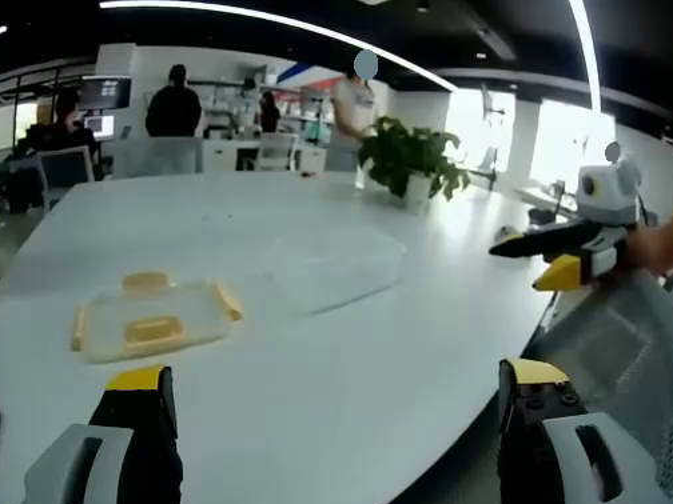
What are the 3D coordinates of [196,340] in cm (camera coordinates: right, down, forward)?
(-13.9, 9.1, 25.1)

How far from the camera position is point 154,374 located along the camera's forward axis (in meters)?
0.084

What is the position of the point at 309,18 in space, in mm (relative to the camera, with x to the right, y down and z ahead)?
(-421, -3530, 3199)

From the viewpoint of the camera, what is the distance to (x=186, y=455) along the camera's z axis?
0.143 meters

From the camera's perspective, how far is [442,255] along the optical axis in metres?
0.561

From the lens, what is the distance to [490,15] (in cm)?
222.2

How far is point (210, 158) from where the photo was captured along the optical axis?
258.2cm

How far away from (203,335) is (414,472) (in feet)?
0.770

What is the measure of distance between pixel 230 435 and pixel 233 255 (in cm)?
31.2

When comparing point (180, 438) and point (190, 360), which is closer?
point (180, 438)

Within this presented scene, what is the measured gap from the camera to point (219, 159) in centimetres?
264.2

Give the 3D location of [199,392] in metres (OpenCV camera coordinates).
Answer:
(-0.116, 0.122, 0.200)

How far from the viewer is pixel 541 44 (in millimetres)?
2395

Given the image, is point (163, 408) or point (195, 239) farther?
point (195, 239)

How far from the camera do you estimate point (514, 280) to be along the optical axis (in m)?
0.483

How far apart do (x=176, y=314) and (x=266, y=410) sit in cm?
16.0

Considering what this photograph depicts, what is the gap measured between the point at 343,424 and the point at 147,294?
0.271 m

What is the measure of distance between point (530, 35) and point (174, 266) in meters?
4.562

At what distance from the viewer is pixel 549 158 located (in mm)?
3832

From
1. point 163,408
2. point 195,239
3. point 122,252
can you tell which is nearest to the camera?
point 163,408

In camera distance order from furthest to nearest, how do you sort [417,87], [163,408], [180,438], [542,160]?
1. [417,87]
2. [542,160]
3. [180,438]
4. [163,408]

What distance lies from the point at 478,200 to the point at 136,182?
1.511m

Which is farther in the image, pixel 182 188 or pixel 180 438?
pixel 182 188
